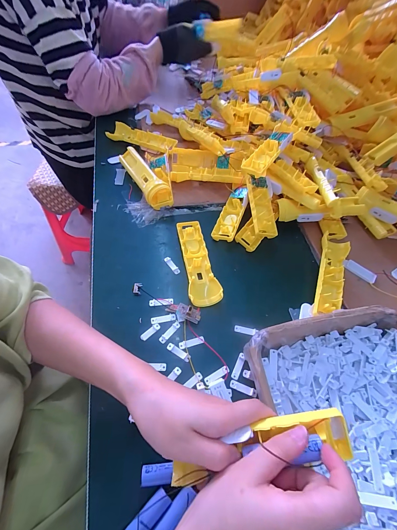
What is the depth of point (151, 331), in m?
0.352
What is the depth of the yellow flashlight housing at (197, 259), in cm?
40.9
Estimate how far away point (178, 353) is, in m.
0.341
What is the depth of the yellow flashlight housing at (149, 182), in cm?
49.4
